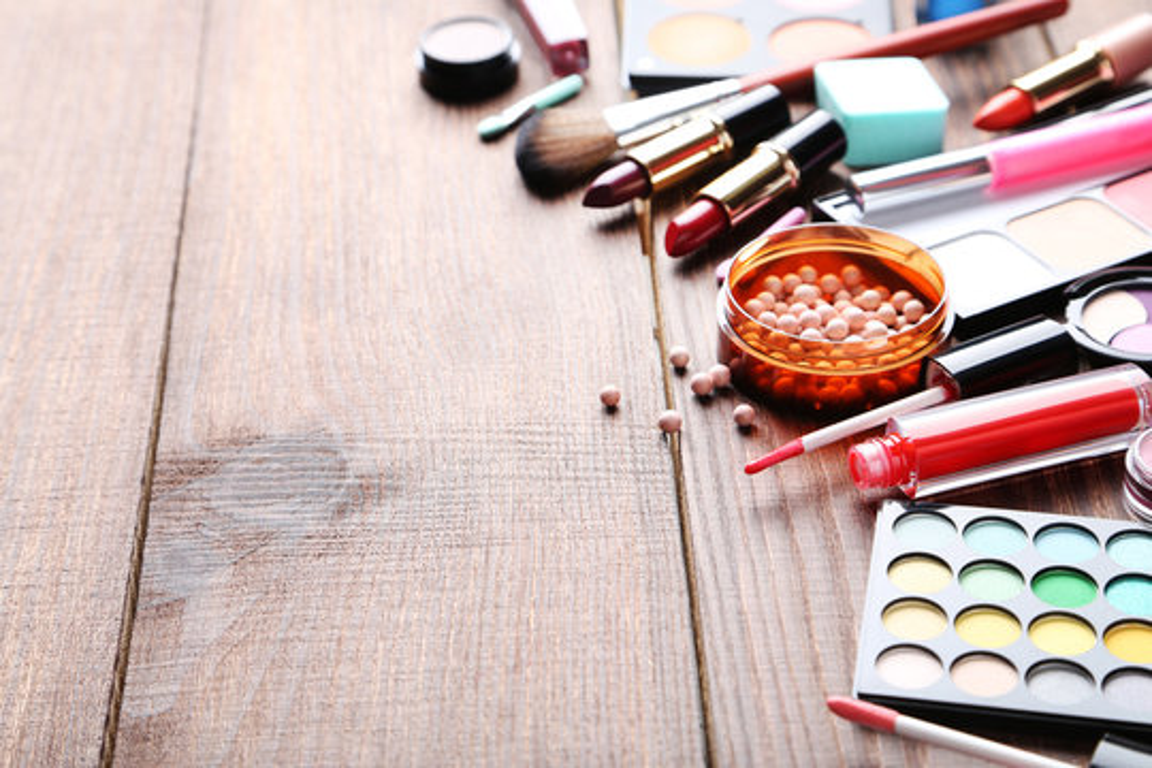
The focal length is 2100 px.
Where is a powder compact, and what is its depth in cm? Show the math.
Pixel: (468, 58)
Opposite edges: (417, 65), (519, 52)
Apparent size = sqrt((519 - 417)**2 + (65 - 52)**2) = 103 px
True size ~ 3.7 cm
Distance = focal length * true size / apparent size = 2100 * 3.7 / 103 = 75.4 cm
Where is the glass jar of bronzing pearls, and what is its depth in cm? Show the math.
Pixel: (830, 316)
Opposite edges: (720, 327), (948, 306)
Apparent size = sqrt((948 - 720)**2 + (327 - 306)**2) = 229 px
True size ~ 6.8 cm
Distance = focal length * true size / apparent size = 2100 * 6.8 / 229 = 62.4 cm
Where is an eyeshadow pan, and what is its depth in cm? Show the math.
Pixel: (982, 265)
Opposite edges: (941, 267), (1050, 276)
Apparent size = sqrt((1050 - 941)**2 + (276 - 267)**2) = 109 px
True size ~ 3.4 cm
Distance = focal length * true size / apparent size = 2100 * 3.4 / 109 = 65.5 cm
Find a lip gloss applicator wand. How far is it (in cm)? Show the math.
Pixel: (954, 382)
Opposite edges: (745, 468), (1069, 336)
Apparent size = sqrt((1069 - 745)**2 + (468 - 336)**2) = 350 px
True size ~ 10.1 cm
Distance = focal length * true size / apparent size = 2100 * 10.1 / 350 = 60.6 cm
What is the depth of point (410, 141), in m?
0.736
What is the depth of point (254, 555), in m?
0.589
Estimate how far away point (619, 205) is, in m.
0.688
